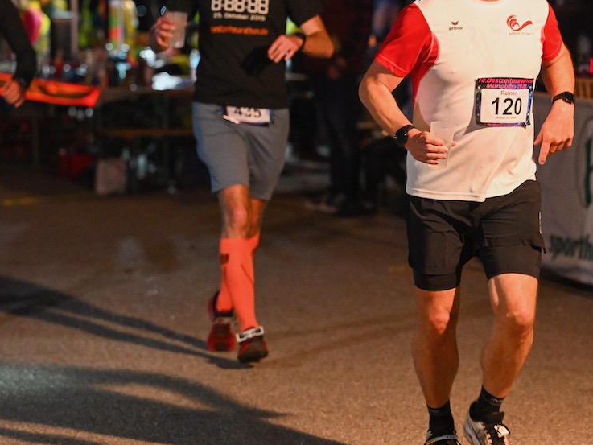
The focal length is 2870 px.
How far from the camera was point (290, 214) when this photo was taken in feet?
81.6

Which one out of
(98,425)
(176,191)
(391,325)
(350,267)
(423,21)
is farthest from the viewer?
(176,191)

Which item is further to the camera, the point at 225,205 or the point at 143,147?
the point at 143,147

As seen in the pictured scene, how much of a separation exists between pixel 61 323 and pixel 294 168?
15.1 m

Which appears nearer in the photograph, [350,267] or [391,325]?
[391,325]

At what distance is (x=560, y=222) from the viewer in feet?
60.8

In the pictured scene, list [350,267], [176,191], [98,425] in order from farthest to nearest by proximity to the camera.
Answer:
[176,191]
[350,267]
[98,425]

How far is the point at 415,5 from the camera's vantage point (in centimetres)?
1020

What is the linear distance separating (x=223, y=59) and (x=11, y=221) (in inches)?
392

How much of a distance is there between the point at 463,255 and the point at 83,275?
902 cm

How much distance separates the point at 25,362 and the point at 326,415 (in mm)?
2615

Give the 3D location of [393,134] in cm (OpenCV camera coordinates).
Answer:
(34, -31, 1010)

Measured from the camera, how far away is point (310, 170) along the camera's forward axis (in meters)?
31.1

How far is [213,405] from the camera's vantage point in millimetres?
12768

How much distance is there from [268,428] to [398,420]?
0.57 metres

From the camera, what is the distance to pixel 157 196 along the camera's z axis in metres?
27.1

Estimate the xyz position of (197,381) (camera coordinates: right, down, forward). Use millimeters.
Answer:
(-472, 755, 13696)

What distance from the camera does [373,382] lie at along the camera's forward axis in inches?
533

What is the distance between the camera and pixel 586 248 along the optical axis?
18.0 metres

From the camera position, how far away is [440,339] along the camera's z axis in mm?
10448

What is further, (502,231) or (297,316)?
(297,316)

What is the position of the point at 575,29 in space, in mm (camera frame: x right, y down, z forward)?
(2469, -1708, 25404)

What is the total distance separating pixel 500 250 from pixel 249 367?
4.16 m
